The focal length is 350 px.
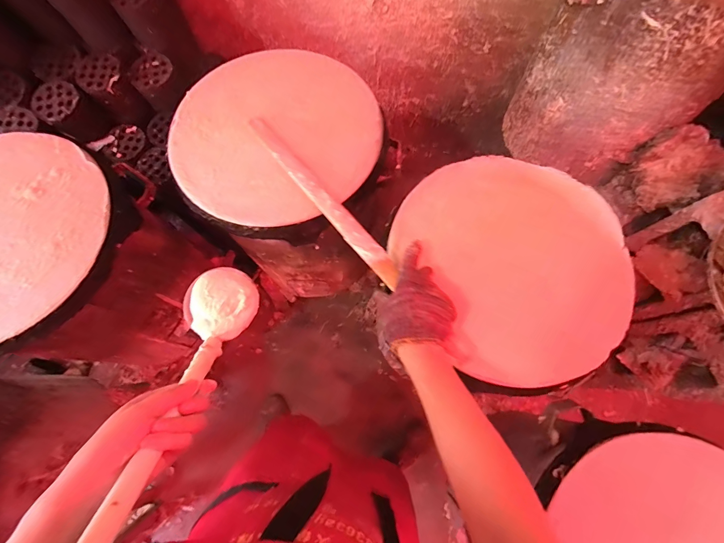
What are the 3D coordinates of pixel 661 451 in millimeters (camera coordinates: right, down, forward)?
(399, 240, 472)

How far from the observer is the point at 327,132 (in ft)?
2.065

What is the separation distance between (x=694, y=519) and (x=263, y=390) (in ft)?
3.807

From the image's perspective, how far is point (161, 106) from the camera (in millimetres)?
824

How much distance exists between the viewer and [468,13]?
36.53 inches

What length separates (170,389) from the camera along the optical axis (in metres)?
0.352

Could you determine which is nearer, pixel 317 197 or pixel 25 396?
pixel 317 197

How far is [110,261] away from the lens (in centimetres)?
56.6

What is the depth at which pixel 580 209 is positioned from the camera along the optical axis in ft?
1.947

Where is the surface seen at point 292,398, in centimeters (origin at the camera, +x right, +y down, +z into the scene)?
(-25.2, 46.5, 128.9)

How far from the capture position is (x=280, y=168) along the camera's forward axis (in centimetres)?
57.7

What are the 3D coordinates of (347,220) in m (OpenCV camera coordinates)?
(-0.023, -0.080, 0.554)

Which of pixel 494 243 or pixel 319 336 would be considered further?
pixel 319 336

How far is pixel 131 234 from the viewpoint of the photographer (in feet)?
1.966

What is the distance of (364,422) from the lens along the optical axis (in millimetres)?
1219

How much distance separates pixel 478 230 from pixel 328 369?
2.927 ft

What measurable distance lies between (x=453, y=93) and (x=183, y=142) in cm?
89.7

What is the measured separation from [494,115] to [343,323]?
2.980ft

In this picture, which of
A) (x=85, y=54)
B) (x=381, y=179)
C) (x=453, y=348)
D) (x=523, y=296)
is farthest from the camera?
(x=85, y=54)

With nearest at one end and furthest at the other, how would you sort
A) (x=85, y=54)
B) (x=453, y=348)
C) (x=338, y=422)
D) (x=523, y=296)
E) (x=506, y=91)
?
(x=453, y=348), (x=523, y=296), (x=85, y=54), (x=506, y=91), (x=338, y=422)

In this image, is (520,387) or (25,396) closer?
(520,387)

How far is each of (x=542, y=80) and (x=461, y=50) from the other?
0.339m

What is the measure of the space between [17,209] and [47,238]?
7.9 cm
